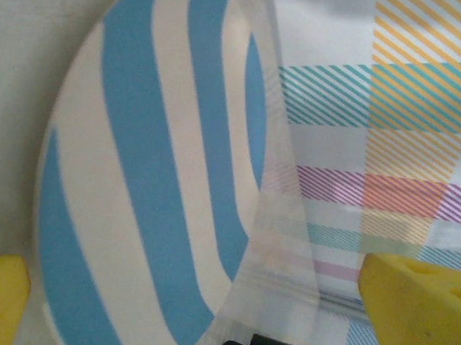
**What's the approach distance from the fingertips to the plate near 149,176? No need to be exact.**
Estimated 6 cm.

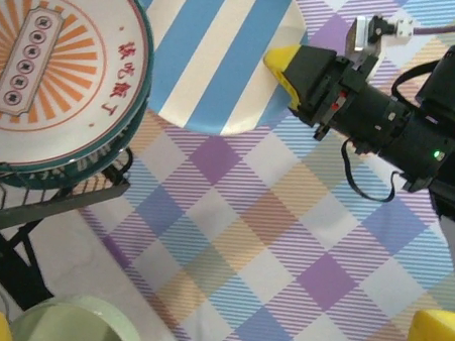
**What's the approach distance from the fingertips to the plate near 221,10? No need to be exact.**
Estimated 39 cm.

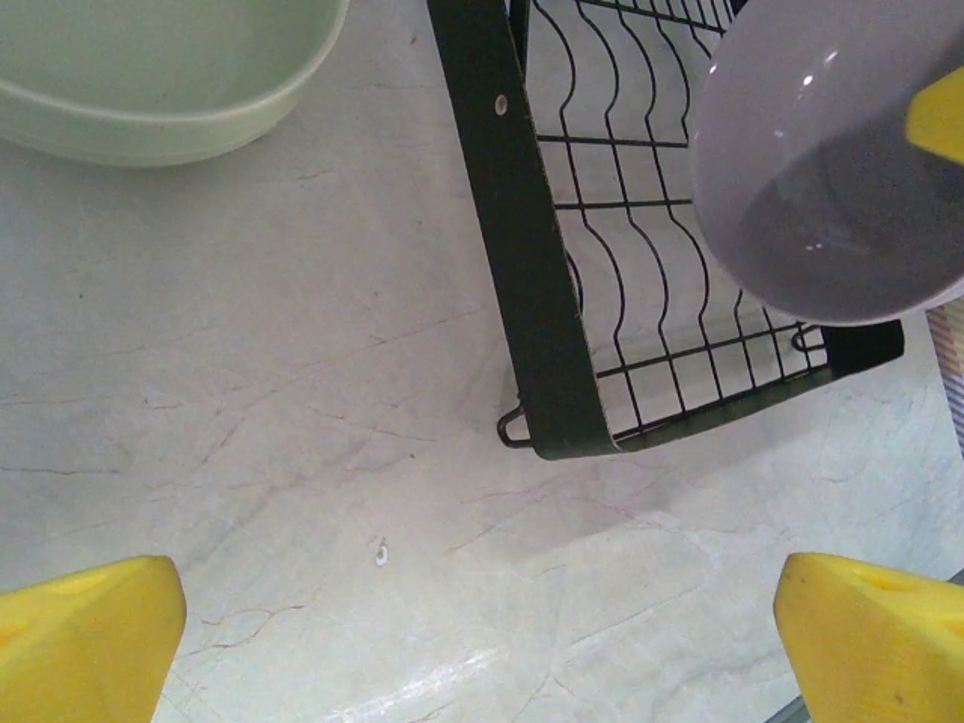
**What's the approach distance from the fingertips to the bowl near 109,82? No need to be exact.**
Estimated 18 cm.

